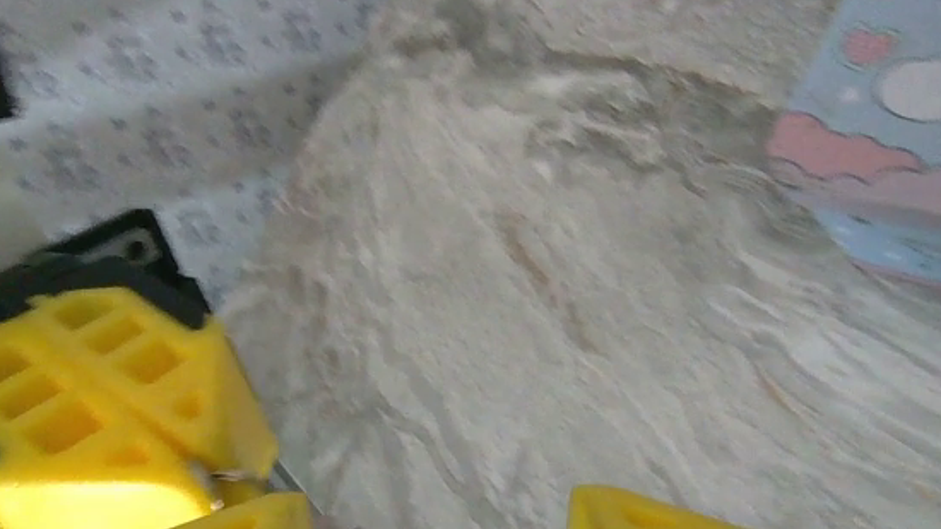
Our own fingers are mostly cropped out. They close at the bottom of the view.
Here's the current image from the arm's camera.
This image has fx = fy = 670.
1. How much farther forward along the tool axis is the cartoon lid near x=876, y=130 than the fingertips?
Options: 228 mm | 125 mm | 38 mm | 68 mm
125 mm
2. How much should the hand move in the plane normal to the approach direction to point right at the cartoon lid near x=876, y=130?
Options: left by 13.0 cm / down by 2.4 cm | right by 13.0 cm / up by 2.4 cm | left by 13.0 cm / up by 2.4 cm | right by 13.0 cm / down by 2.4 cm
right by 13.0 cm / up by 2.4 cm
